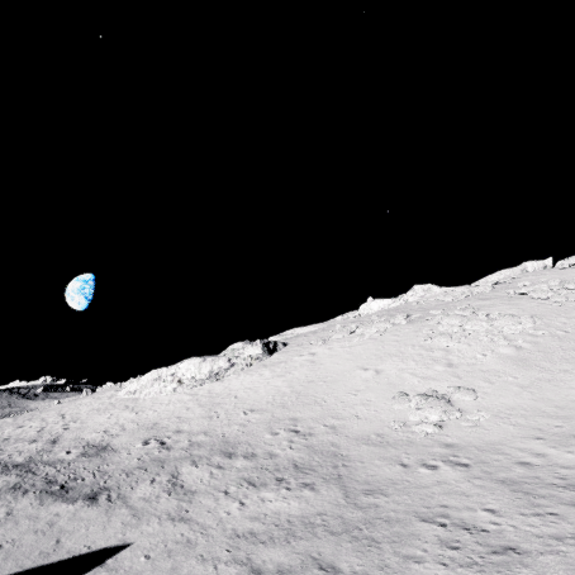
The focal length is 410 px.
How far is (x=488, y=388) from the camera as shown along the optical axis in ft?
69.7

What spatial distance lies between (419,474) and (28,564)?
12889mm

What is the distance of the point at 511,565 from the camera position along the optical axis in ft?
29.5

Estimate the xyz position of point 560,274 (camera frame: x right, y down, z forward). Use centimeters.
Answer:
(2865, -123, 4053)

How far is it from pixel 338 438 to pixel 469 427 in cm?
602

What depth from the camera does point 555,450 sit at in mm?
14394

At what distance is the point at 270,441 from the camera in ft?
67.4

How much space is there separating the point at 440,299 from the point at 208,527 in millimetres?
35482

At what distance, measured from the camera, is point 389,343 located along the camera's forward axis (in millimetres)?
31926

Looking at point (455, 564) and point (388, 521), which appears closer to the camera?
point (455, 564)

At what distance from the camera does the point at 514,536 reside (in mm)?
10025

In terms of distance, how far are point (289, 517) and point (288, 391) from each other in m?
14.5

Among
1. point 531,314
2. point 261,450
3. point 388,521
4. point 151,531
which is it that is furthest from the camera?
point 531,314

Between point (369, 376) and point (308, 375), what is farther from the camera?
point (308, 375)

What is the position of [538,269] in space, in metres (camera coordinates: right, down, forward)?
(34.27, -2.28, 52.81)

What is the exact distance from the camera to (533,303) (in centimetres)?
3281

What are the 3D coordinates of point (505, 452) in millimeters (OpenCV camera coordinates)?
(8422, 6404, 14941)

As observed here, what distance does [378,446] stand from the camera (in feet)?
58.0

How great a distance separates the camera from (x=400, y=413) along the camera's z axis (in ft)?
67.8

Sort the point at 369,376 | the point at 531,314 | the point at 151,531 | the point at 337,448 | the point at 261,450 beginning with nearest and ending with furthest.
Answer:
the point at 151,531 < the point at 337,448 < the point at 261,450 < the point at 369,376 < the point at 531,314

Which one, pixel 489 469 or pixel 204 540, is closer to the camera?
pixel 204 540

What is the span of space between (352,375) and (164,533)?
16649 mm

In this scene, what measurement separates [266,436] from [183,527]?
7986 millimetres
